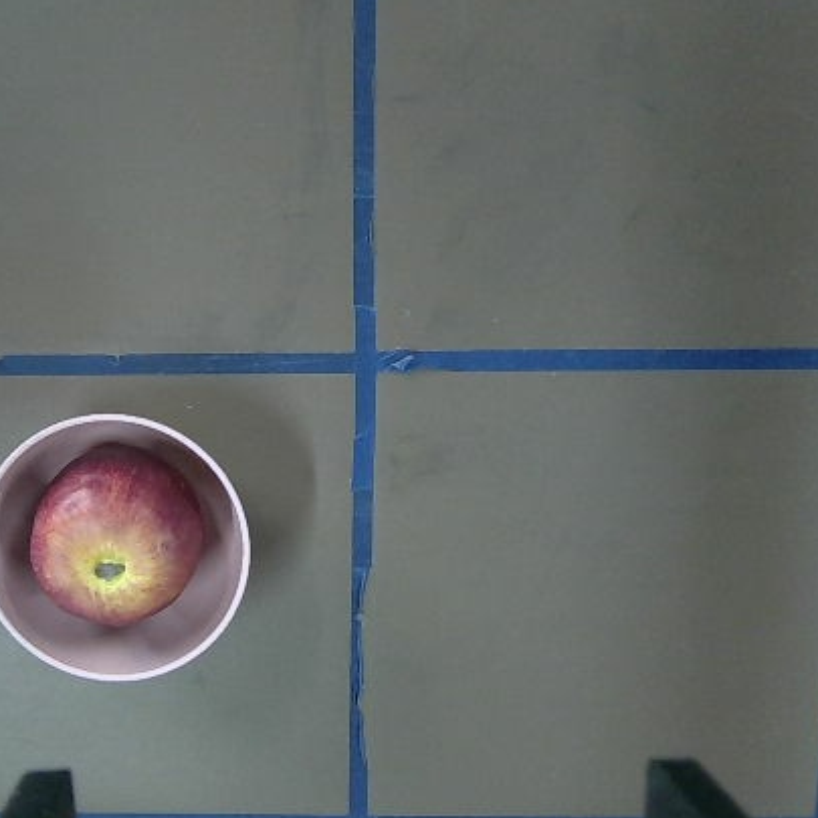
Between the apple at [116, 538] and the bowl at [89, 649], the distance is 7.0 cm.
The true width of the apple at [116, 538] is 7.5 cm.
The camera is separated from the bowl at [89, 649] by 42.8 cm.
